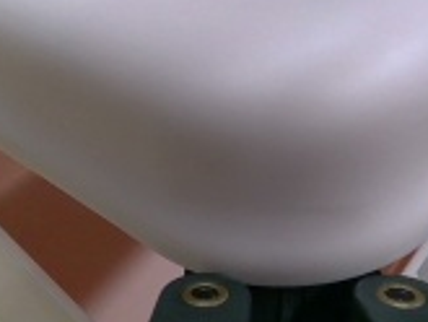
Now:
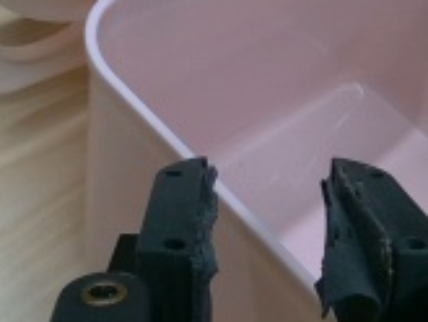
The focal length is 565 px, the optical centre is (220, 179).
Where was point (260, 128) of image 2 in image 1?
hidden
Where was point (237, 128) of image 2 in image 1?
hidden
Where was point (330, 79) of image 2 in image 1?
hidden
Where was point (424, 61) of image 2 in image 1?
hidden
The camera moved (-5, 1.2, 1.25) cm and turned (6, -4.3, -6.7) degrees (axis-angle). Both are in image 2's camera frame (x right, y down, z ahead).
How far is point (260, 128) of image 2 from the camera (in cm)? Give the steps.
Match in image 1: hidden, so can't triangulate
Estimated depth ≈ 30.2 cm
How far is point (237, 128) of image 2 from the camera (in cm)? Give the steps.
Match in image 1: hidden, so can't triangulate
Estimated depth ≈ 28.6 cm
